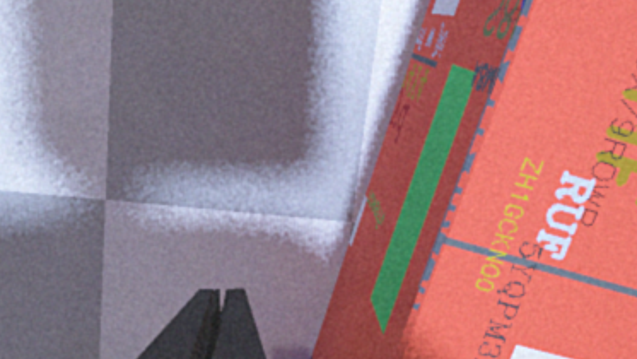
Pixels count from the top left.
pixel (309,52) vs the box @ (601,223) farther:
pixel (309,52)
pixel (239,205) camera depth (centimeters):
13.3
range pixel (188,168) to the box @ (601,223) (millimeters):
73
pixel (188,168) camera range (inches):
5.1
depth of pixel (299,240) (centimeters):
13.5
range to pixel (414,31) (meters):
0.127
